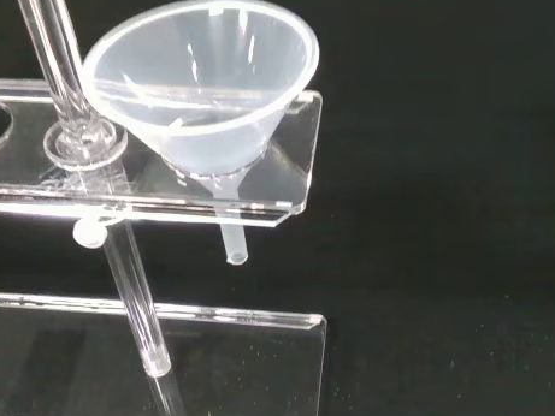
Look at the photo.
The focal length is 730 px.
### How far is the funnel stand at <119, 364> from me, looking through this camera?
Approximately 45.0 centimeters

### What's the distance from my viewpoint to the spot at pixel <164, 259>?
Approximately 51.5 centimeters

### How much more remote from the camera is the spot at pixel <40, 226> than the spot at pixel <68, 111>?
Approximately 23.4 centimeters

